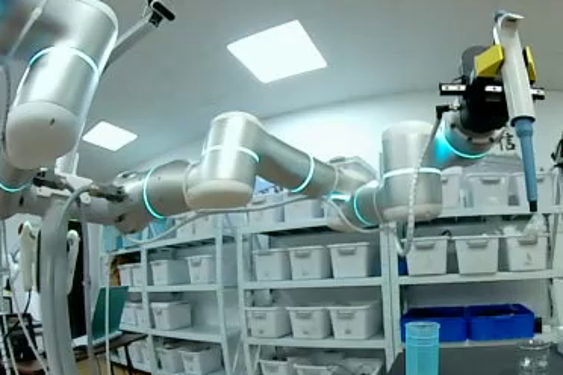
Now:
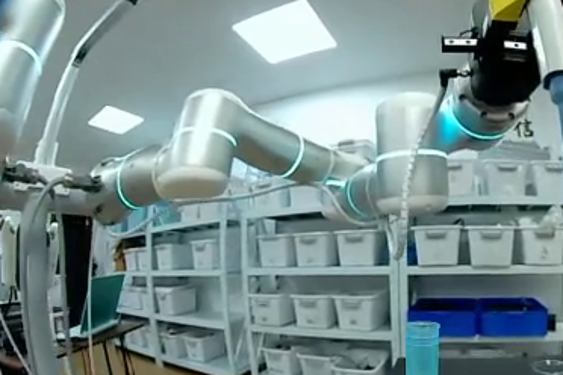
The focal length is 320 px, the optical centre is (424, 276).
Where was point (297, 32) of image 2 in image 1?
[288, 52]
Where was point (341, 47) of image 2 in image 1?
[332, 67]
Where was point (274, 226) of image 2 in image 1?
[268, 241]
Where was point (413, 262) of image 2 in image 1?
[404, 272]
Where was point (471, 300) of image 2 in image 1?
[460, 307]
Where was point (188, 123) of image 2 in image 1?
[216, 142]
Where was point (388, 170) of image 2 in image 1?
[394, 184]
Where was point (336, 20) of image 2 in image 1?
[331, 42]
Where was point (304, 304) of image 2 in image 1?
[300, 316]
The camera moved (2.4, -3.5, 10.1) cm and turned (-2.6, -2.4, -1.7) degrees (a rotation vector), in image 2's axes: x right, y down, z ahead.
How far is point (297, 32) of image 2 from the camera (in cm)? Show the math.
Match in image 1: (288, 52)
Lens distortion: too large to triangulate
Estimated depth: about 161.2 cm
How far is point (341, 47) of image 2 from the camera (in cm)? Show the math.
Match in image 1: (332, 67)
Lens distortion: too large to triangulate
Estimated depth: about 193.1 cm
